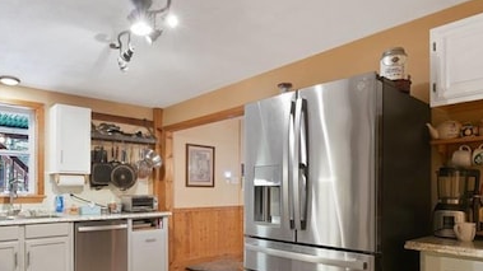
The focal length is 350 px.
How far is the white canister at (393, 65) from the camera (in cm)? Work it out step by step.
Opposite edges: (394, 47), (393, 81)
Real size ~ 20.3 cm
Apparent size = sqrt((394 - 393)**2 + (81 - 47)**2) = 34 px
Distance = focal length * real size / apparent size = 350 * 20.3 / 34 = 209.0 cm
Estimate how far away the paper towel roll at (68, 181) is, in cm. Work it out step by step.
Opposite edges: (51, 179), (86, 181)
Real size ~ 41.3 cm
Apparent size = sqrt((86 - 51)**2 + (181 - 179)**2) = 35 px
Distance = focal length * real size / apparent size = 350 * 41.3 / 35 = 413.0 cm
